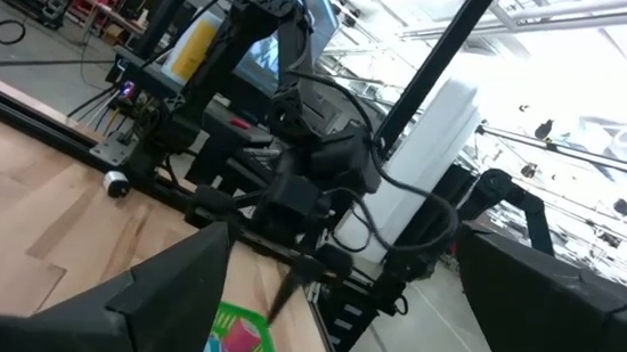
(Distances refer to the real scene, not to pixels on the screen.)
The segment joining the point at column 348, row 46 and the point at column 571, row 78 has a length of 2.62 metres.
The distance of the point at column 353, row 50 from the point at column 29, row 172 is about 4.89 metres.
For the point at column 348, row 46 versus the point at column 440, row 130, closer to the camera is the point at column 440, row 130.
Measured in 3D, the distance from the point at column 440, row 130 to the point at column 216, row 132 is 3.67 metres.
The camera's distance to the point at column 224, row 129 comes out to 0.96 metres.
